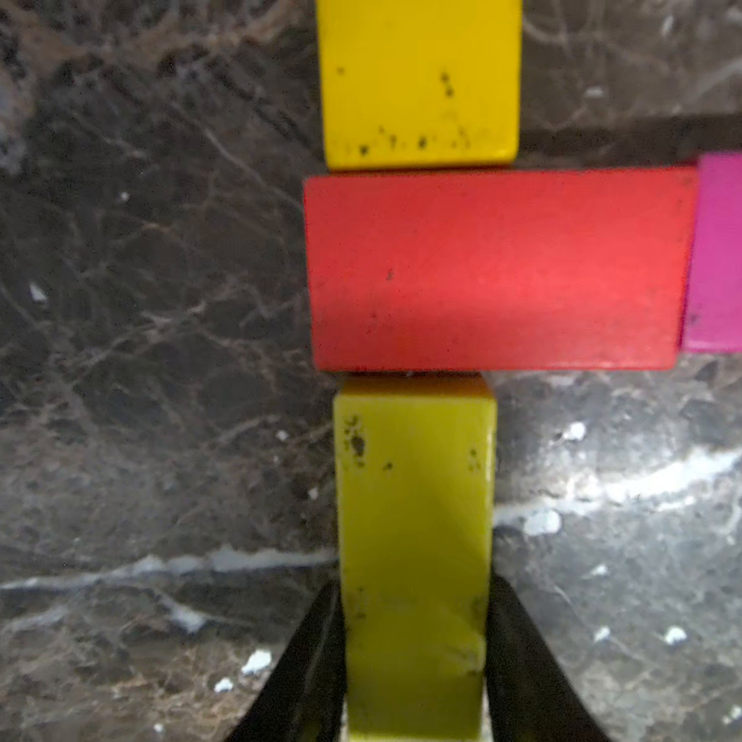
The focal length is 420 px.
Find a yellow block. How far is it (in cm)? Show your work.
Position in the image: (415, 428)
Endpoints: (340, 559), (490, 557)
Size in pixels = sqrt((490 - 340)^2 + (559 - 557)^2) = 150 px
Actual size ≈ 2.8 cm
Depth = focal length * actual size / size in pixels = 420 * 2.8 / 150 = 7.8 cm
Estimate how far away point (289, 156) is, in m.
0.078
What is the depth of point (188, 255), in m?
0.083
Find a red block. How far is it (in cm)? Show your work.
Position in the image: (486, 269)
Endpoints: (309, 275), (686, 267)
Size in pixels = sqrt((686 - 309)^2 + (275 - 267)^2) = 377 px
Actual size ≈ 6.0 cm
Depth = focal length * actual size / size in pixels = 420 * 6.0 / 377 = 6.7 cm
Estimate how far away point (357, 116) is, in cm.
6.3
